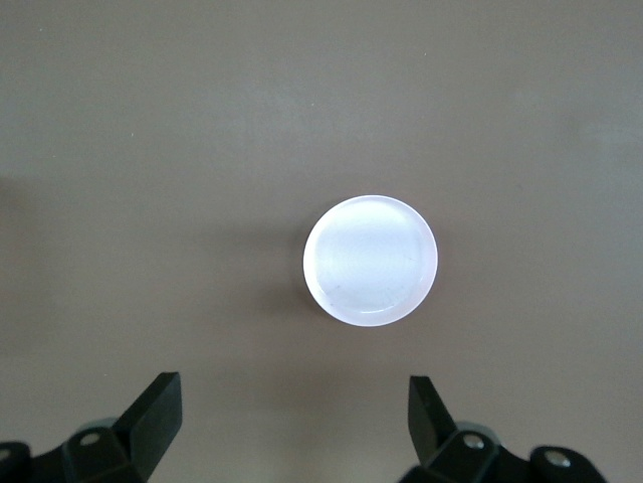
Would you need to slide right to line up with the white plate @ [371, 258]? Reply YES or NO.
YES.

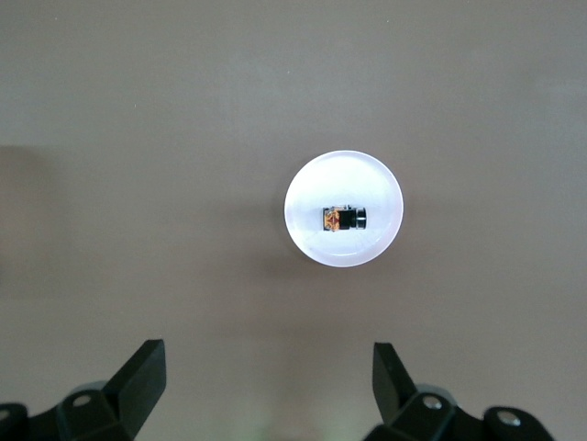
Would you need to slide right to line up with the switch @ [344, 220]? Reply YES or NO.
YES.

